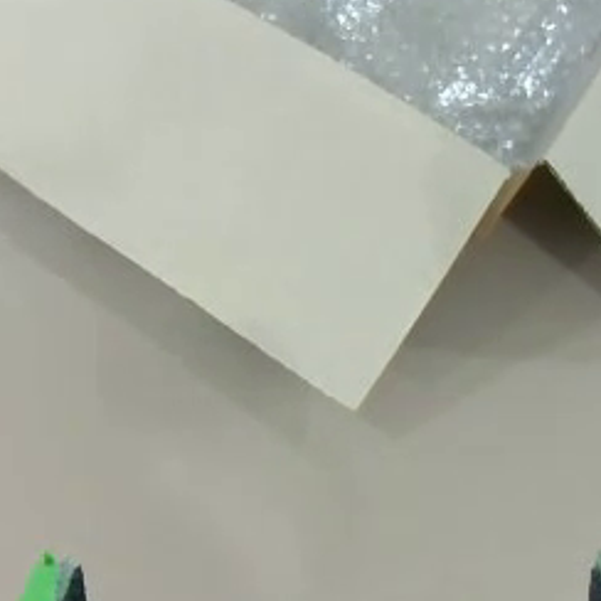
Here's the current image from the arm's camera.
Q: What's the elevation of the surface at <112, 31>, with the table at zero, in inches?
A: Its height is 3.2 inches.
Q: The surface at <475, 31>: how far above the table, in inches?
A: It's 0.7 inches up.
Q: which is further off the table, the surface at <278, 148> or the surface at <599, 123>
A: The surface at <599, 123> is higher.
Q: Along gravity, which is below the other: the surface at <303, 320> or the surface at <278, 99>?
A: It's the surface at <303, 320>.
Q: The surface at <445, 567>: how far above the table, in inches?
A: Its height is 0.0 inches.
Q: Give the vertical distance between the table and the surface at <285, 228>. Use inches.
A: Its height is 2.4 inches.
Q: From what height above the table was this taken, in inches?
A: The camera is at 17.0 inches.
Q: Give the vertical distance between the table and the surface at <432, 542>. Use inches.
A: Its height is 0.0 inches.
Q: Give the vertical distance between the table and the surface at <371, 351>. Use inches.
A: Its height is 1.8 inches.
